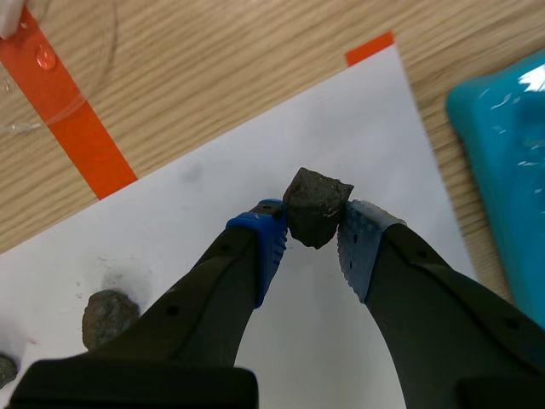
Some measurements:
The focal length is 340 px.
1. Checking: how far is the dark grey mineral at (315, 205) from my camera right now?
It's about 0.131 m away.
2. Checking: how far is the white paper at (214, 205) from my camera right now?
It's about 0.143 m away.
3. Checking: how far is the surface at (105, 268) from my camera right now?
It's about 0.151 m away.
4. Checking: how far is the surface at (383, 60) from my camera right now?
It's about 0.126 m away.
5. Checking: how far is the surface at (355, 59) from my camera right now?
It's about 0.126 m away.
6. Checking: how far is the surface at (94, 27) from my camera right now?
It's about 0.121 m away.
